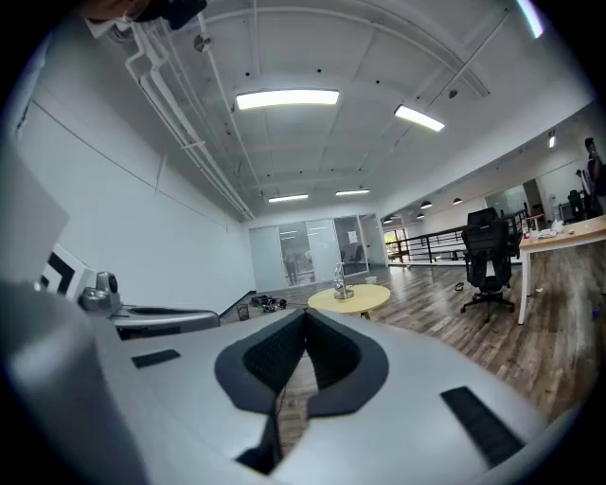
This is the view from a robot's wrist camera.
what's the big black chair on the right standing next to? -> it's next to a desk with a light wooden top.
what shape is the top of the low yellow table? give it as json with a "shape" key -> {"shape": "round"}
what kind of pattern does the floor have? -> wood plank grain
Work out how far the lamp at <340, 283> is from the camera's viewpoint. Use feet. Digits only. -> 3.4
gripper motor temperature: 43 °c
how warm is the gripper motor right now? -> the gripper motor is at 43 °c.
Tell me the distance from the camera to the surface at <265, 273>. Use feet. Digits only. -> 17.2
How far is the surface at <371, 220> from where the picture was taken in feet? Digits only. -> 19.7
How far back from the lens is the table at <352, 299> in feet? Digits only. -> 3.0
